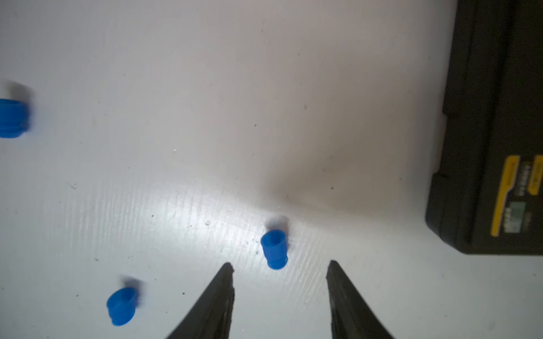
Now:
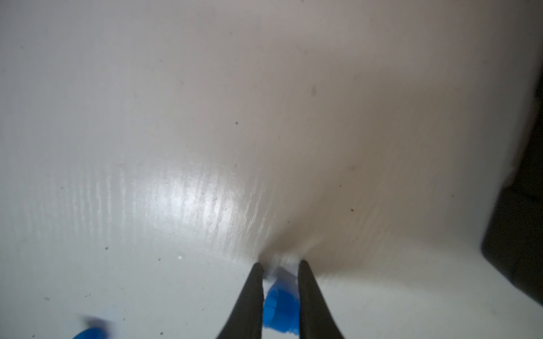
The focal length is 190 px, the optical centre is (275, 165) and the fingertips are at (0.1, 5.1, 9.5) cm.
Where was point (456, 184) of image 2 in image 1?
[401, 170]
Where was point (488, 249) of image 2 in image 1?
[427, 217]
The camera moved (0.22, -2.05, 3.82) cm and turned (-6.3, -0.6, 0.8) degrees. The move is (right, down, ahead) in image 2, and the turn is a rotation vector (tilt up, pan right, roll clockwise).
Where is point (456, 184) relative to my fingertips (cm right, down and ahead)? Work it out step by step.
Match in image 1: (401, 170)
Lens distortion: small
With the camera's turn undone = (401, 170) rotated by (6.3, 0.6, -0.8) degrees = (404, 147)
Disparity in x = 404 - 456 = -52 px
Pixels from centre = 404 - 275 = 129 px
Depth = (focal length * move right - pixels from centre * move ahead) / disparity = (190 * 0.22 - 129 * 3.82) / (-52) = (41.8 - 492.78) / (-52) = -450.98 / (-52) = 8.7 cm
Right of the camera = (x - centre x) * depth / focal length = (456 - 275) * 8.7 / 190 = 8.3 cm
Down from the camera = (y - centre y) * depth / focal length = (184 - 165) * 8.7 / 190 = 0.9 cm
Offset = (right, down, depth) - fingertips = (8.3, 0.9, 8.7) - (0.1, 5.1, 9.5) = (8.2, -4.2, -0.8) cm
Is that point where the fingertips would close? no
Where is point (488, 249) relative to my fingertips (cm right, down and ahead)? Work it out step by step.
Match in image 1: (427, 217)
Lens distortion: small
With the camera's turn undone = (427, 217) rotated by (6.3, 0.6, -0.8) degrees = (427, 193)
Disparity in x = 427 - 488 = -61 px
Pixels from centre = 427 - 275 = 152 px
Depth = (focal length * move right - pixels from centre * move ahead) / disparity = (190 * 0.22 - 152 * 3.82) / (-61) = (41.8 - 580.64) / (-61) = -538.84 / (-61) = 8.8 cm
Right of the camera: about 9.9 cm
Down from the camera: about 3.7 cm
Offset = (right, down, depth) - fingertips = (9.9, 3.7, 8.8) - (0.1, 5.1, 9.5) = (9.8, -1.4, -0.7) cm
Is that point where the fingertips would close? no
